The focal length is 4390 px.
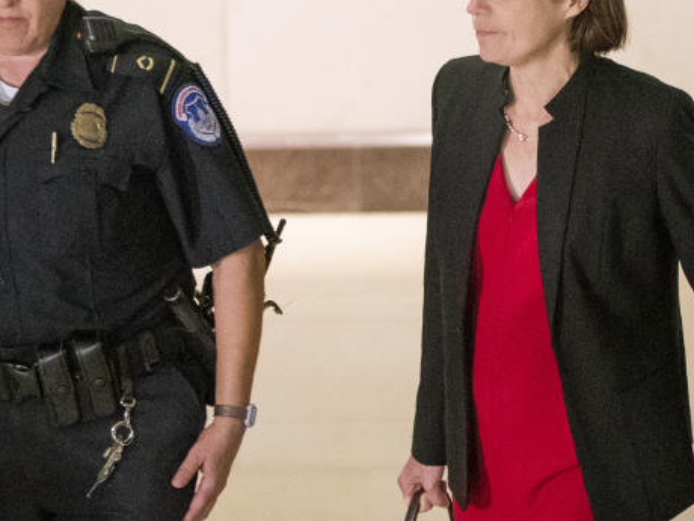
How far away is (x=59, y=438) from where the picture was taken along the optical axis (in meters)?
6.80

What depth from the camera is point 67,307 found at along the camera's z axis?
266 inches

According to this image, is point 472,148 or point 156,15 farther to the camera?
point 156,15

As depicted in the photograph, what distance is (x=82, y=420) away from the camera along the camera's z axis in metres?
6.80

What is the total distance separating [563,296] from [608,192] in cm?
16

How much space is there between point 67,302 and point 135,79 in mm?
364

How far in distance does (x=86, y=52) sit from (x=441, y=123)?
56 cm

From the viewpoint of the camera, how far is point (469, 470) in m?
6.66

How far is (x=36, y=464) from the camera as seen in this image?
22.4ft

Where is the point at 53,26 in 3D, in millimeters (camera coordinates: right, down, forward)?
(-453, -361, 6785)

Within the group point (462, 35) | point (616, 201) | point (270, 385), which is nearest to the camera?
point (616, 201)

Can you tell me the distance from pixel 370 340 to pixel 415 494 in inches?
332

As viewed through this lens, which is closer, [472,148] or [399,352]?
[472,148]

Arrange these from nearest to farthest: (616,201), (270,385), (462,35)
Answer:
(616,201)
(270,385)
(462,35)

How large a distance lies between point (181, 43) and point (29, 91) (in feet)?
42.7

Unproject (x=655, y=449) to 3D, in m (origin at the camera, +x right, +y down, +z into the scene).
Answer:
(0.45, 0.27, 6.41)

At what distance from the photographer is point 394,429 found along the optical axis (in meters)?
13.4

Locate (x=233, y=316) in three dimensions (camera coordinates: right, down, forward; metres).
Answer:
(-0.18, 0.09, 6.92)

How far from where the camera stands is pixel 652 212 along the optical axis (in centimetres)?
632

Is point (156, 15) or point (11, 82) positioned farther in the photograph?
point (156, 15)

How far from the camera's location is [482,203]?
21.2 feet

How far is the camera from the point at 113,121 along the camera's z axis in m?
6.75

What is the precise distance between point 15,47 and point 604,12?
3.06 feet
